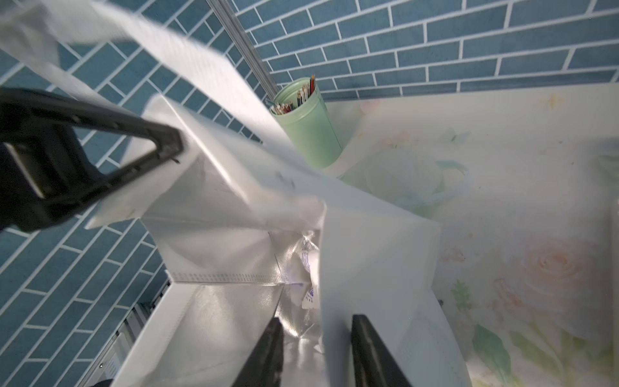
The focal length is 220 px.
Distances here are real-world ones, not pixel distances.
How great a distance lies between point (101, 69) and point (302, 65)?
1.564 feet

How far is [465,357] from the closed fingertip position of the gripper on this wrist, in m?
0.281

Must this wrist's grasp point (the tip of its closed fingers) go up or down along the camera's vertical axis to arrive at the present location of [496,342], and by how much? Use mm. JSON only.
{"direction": "down", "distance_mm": 108}

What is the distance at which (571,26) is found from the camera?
0.335 meters

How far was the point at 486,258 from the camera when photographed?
11.94 inches

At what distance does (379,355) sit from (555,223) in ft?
1.231

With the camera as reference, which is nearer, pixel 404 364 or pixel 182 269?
pixel 404 364

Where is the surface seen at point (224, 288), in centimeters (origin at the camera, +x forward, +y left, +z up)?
(24.2, 9.9, -9.2)

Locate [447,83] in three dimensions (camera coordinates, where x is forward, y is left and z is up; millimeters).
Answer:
(493, -307, 248)

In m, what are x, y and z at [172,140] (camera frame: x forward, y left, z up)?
(0.128, 0.083, 0.033)

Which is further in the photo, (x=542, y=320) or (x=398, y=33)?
(x=398, y=33)

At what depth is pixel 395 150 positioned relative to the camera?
46.4 cm

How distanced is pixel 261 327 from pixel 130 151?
21.7 centimetres

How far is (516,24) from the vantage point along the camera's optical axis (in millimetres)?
364

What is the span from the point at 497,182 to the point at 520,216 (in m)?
0.060

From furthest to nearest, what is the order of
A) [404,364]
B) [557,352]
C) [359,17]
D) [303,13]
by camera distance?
[303,13], [359,17], [557,352], [404,364]

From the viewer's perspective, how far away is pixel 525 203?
31.5 centimetres

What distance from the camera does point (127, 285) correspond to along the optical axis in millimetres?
560

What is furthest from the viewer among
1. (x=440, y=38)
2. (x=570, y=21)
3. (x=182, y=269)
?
(x=440, y=38)

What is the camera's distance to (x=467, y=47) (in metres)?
0.423

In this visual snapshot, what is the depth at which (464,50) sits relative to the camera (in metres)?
0.430

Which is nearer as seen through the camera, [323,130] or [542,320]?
[542,320]

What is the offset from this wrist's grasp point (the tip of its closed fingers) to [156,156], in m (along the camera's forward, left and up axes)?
(0.034, 0.094, 0.075)

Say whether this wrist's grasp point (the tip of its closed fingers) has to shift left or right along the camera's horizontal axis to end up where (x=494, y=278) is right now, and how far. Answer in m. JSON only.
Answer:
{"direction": "right", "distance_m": 0.241}

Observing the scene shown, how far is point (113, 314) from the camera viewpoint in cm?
55.0

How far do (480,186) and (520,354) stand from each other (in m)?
0.217

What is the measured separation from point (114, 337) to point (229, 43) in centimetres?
81.6
